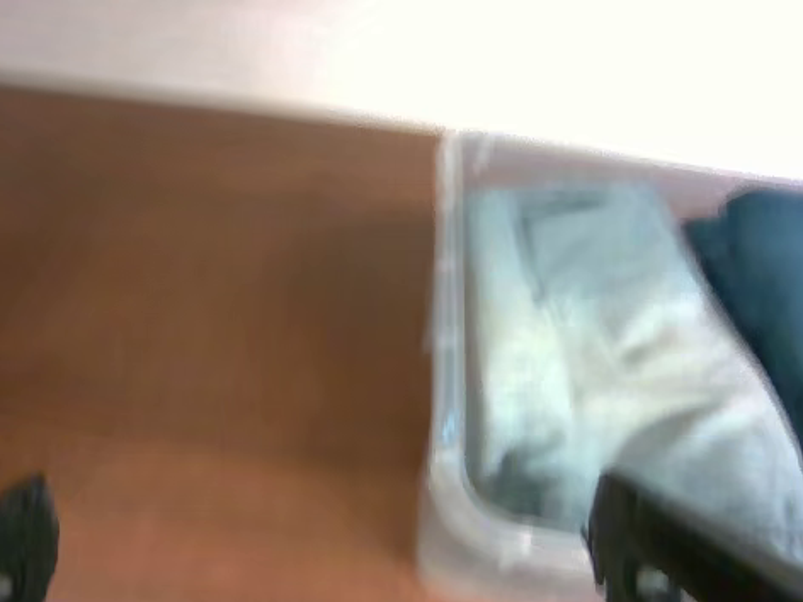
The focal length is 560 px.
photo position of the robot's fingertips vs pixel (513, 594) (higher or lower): Higher.
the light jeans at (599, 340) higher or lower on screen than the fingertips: Higher.
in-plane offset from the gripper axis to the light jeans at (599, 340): Right 0.148m / down 0.075m.
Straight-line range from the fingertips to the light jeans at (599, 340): 0.252m.
